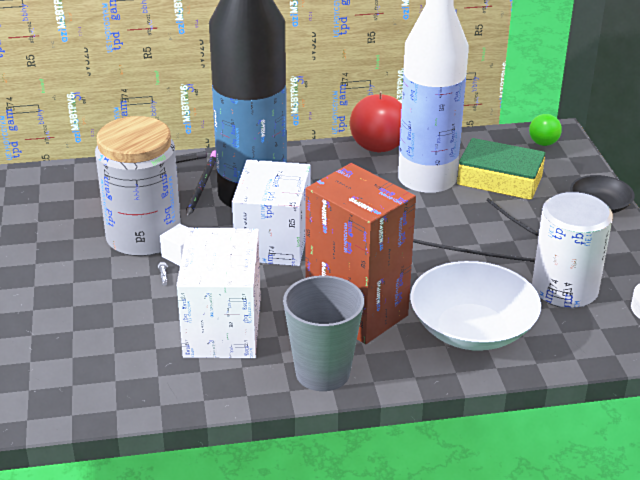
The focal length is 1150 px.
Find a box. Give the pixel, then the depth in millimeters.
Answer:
(363,242), 1147 millimeters

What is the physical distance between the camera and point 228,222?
1402 millimetres

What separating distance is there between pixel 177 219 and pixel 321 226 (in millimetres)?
234

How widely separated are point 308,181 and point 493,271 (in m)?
0.24

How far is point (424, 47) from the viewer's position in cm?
135.3

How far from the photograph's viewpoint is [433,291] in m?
1.26

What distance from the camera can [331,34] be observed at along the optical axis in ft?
6.09

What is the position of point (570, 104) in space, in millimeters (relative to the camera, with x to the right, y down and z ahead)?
(598, -323, 2747)

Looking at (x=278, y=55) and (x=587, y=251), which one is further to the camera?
(x=278, y=55)

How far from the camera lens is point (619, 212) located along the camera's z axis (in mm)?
1425

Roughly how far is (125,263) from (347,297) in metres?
0.31

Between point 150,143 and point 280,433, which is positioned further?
point 150,143

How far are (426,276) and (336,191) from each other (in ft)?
0.52

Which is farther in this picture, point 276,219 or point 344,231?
point 276,219

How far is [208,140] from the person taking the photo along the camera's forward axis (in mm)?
1932

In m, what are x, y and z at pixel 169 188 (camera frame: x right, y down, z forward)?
(-0.171, -0.059, 1.309)

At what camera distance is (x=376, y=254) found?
115.8 cm

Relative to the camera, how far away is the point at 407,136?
4.693 feet
